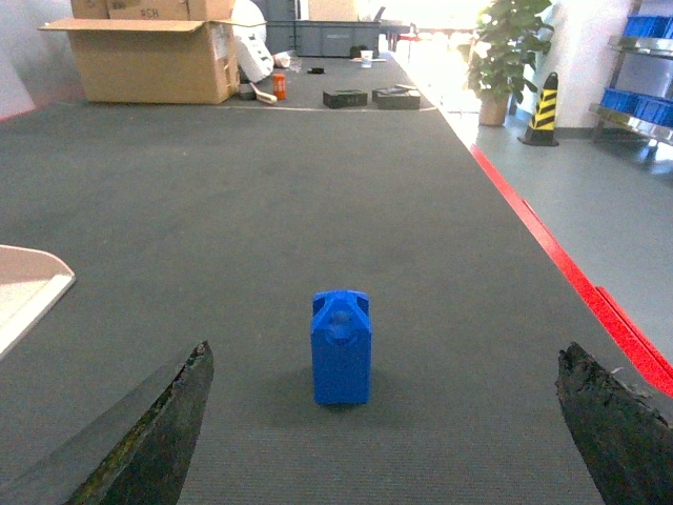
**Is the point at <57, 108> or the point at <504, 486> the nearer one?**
the point at <504, 486>

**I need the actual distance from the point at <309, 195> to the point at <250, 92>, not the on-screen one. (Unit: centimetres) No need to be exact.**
roughly 94 centimeters

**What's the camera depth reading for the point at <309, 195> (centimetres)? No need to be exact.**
roughly 76 centimeters

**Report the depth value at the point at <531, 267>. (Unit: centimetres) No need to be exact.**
roughly 54 centimeters

